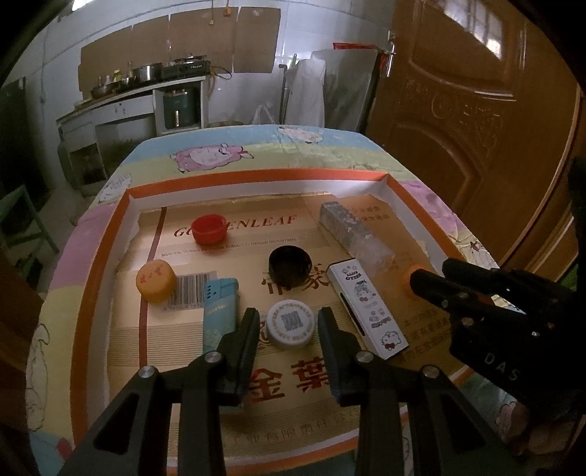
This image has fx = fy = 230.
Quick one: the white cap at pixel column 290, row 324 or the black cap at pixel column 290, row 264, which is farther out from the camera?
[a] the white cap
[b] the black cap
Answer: b
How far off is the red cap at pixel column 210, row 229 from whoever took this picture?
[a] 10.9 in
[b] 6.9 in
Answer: b
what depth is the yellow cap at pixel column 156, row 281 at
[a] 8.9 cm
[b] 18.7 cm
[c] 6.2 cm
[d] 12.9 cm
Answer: d
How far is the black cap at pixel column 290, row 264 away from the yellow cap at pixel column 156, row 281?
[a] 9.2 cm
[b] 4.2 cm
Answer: a
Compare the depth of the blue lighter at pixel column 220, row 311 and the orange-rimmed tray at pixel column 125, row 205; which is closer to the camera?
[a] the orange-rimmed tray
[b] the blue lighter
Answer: b
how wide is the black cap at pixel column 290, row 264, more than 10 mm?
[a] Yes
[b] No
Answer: a
